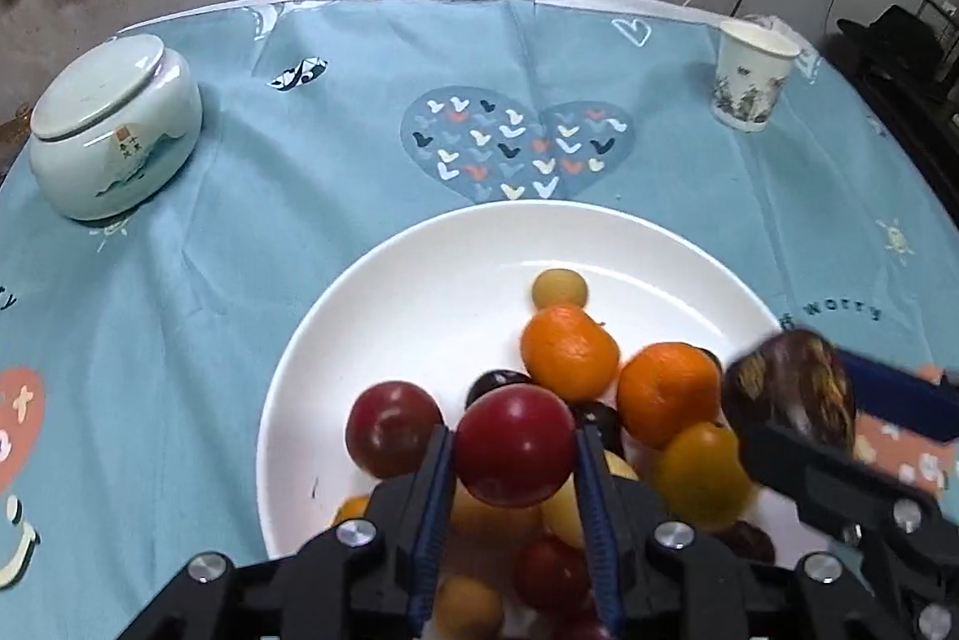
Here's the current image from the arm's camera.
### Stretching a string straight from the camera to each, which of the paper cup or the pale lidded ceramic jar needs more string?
the paper cup

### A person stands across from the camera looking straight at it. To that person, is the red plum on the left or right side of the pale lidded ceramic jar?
left

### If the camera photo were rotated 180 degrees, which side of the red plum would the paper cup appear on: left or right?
left

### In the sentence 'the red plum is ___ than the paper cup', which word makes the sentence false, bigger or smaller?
bigger

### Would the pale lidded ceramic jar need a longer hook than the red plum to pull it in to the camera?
yes

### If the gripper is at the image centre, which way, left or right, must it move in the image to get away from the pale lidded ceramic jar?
right

